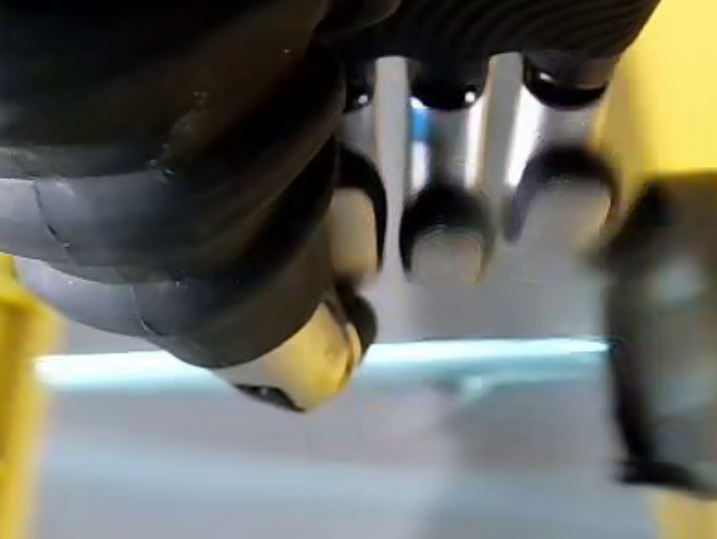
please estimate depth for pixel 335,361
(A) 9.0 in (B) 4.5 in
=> (B) 4.5 in
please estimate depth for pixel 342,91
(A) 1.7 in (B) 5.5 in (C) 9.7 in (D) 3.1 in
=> (D) 3.1 in
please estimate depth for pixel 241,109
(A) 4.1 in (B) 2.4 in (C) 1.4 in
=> (B) 2.4 in
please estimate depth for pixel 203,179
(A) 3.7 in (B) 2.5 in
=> (B) 2.5 in
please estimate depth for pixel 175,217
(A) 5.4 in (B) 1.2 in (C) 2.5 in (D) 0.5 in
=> (C) 2.5 in
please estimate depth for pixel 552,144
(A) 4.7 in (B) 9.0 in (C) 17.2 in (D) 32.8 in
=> (A) 4.7 in
